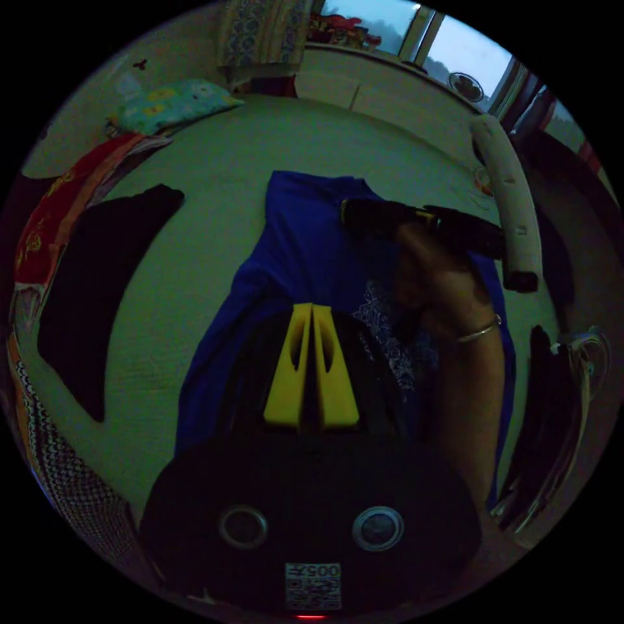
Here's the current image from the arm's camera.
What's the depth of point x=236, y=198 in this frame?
Maybe 32.9 centimetres.
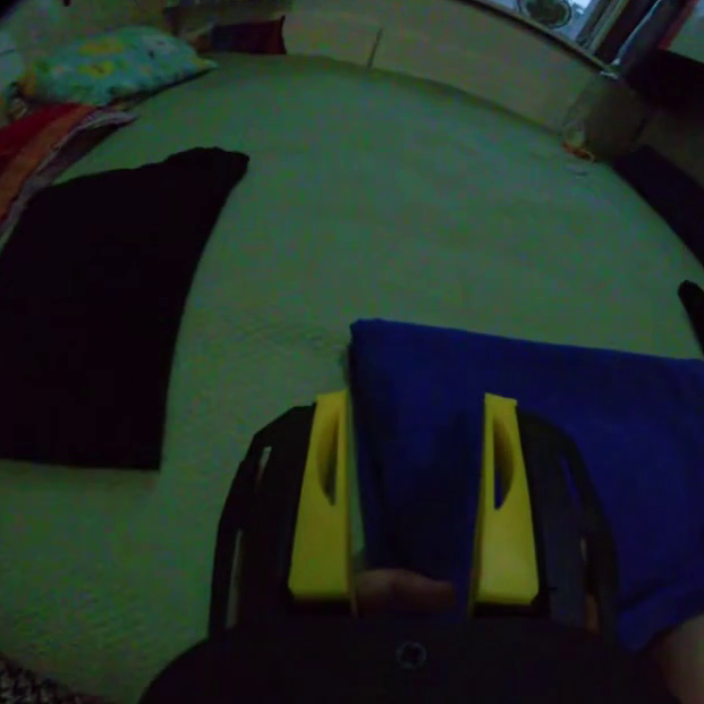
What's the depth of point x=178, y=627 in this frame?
Maybe 17.1 centimetres.
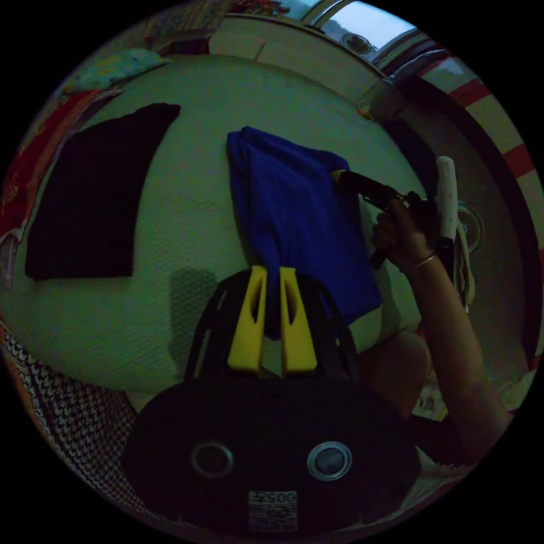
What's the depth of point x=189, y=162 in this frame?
Maybe 29.0 centimetres.
